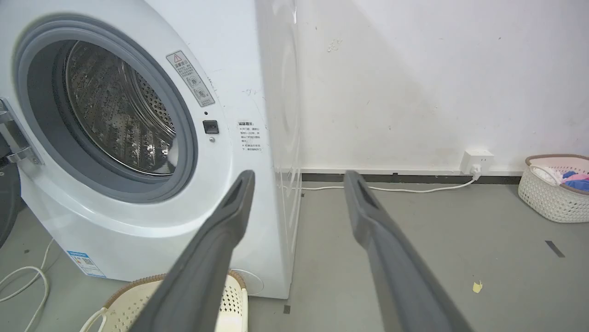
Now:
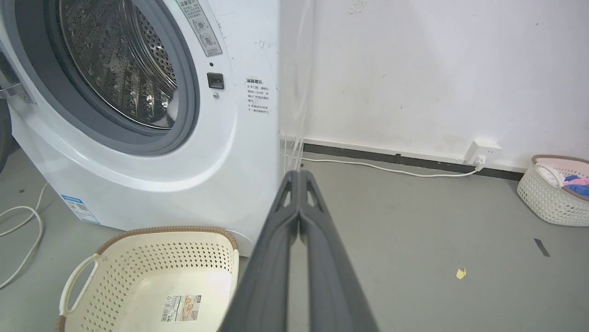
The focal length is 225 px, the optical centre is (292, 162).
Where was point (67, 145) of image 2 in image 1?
[73, 201]
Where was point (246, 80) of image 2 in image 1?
[238, 123]
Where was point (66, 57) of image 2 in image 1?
[72, 119]
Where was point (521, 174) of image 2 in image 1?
[518, 177]
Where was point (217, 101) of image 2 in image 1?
[214, 144]
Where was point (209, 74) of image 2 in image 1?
[204, 122]
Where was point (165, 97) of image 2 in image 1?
[165, 145]
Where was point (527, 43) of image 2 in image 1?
[495, 56]
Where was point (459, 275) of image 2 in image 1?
[476, 289]
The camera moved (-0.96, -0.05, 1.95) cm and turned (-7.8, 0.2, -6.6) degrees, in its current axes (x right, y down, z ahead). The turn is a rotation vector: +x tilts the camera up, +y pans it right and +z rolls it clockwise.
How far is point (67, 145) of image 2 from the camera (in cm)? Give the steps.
In image 1: (73, 201)
Lens distortion: too large to triangulate
Depth ≈ 46.9 cm
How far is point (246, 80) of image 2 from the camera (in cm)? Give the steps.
In image 1: (238, 123)
Lens distortion: small
With the camera's turn undone = (238, 123) rotated by (7.8, -0.2, 6.6) degrees = (242, 84)
Parallax in x = 242 - 246 = -4 px, too small to triangulate
Depth ≈ 29.4 cm
